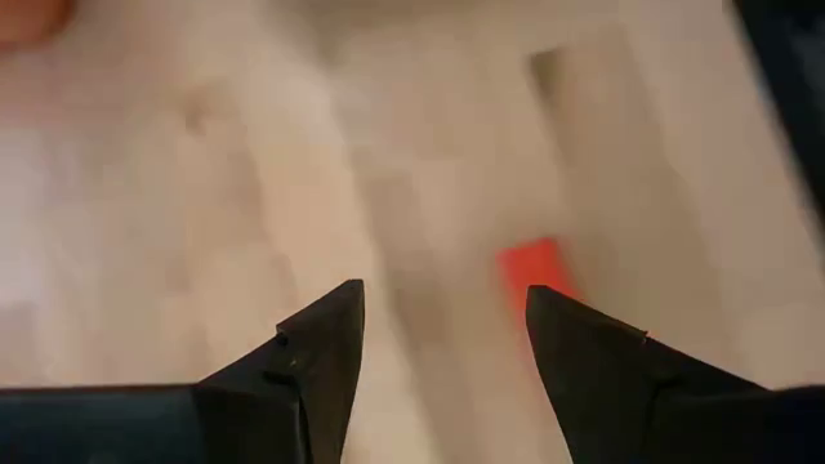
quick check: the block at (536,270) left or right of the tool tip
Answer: Looks like right.
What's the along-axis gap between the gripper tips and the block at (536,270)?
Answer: 3 in along the approach axis.
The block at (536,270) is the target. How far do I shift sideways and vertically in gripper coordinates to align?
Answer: Move the gripper 2 in right and 1 in down.
